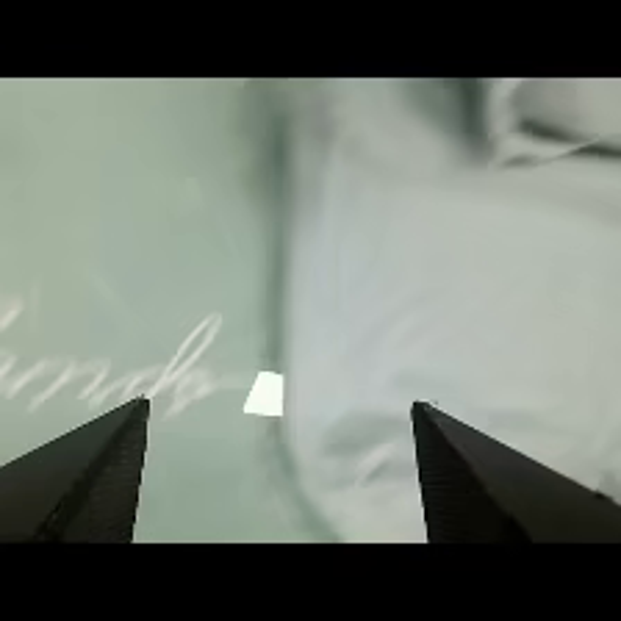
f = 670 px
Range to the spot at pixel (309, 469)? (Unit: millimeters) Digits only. 292
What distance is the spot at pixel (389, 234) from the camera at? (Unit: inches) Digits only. 9.4
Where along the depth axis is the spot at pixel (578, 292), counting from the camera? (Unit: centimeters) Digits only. 28.5
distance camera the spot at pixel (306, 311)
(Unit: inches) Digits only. 9.7
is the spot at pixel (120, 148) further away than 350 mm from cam no
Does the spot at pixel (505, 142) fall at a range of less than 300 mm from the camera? yes
